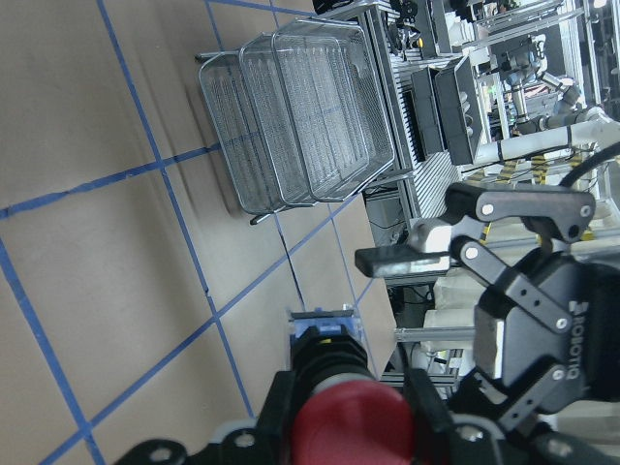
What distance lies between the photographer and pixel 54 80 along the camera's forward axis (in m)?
0.496

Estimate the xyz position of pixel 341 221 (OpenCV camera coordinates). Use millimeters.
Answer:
(73, -33, 1133)

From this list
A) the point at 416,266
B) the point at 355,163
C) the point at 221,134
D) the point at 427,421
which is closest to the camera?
the point at 427,421

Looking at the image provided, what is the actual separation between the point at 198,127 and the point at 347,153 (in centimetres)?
30.7

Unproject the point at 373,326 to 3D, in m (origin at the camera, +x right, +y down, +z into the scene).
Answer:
(0.168, 0.256, 1.241)

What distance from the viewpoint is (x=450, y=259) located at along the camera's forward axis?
0.666 feet

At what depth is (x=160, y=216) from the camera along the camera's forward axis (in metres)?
0.607

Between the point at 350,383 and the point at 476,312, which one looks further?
the point at 476,312

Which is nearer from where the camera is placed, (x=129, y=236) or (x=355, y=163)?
(x=129, y=236)

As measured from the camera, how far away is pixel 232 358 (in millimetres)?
703

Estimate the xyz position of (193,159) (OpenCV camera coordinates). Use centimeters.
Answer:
(-18.1, -11.3, 68.0)

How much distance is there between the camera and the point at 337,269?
108.1 cm

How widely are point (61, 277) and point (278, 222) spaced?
17.66 inches

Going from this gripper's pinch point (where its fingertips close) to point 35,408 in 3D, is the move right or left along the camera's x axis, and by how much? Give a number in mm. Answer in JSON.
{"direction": "left", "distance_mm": 282}

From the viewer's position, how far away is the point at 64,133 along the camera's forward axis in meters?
0.499

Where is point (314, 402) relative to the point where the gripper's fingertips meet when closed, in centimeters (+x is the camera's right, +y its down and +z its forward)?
(-1.2, -1.1, -3.5)

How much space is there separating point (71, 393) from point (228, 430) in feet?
1.442

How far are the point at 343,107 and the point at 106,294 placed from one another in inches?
22.85

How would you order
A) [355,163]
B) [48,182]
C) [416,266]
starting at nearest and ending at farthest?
[416,266], [48,182], [355,163]

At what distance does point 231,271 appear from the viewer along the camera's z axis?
2.383ft

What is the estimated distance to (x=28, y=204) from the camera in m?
0.455

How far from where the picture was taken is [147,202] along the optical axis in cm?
59.1

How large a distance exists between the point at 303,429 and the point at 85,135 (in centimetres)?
50.6

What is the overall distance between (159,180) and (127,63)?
0.516 feet

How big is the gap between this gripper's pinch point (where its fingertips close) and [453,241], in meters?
0.082

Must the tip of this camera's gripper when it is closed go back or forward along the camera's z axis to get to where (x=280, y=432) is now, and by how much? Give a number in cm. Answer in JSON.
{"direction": "back", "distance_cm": 4.7}

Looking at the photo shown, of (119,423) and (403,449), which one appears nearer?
(403,449)
